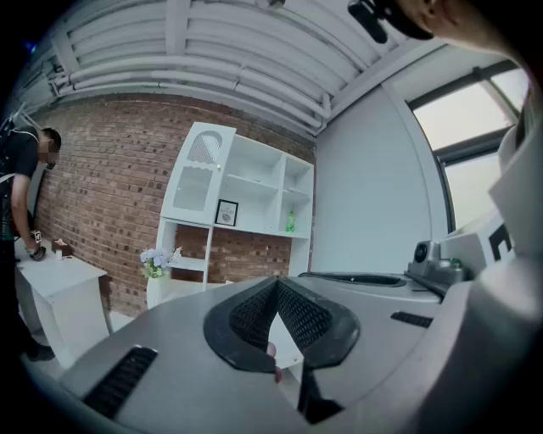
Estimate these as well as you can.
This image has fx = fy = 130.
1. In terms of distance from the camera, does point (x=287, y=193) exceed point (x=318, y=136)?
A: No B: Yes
A
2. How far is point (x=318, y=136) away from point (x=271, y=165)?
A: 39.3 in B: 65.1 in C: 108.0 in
A
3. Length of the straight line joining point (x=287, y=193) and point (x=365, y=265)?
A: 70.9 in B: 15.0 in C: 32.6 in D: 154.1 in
C
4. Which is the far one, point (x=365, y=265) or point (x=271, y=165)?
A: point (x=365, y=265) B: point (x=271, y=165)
B
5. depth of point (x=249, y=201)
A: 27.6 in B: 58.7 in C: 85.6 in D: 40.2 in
D
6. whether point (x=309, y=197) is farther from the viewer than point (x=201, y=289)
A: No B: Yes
B
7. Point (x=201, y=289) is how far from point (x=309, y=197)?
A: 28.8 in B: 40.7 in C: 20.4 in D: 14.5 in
B
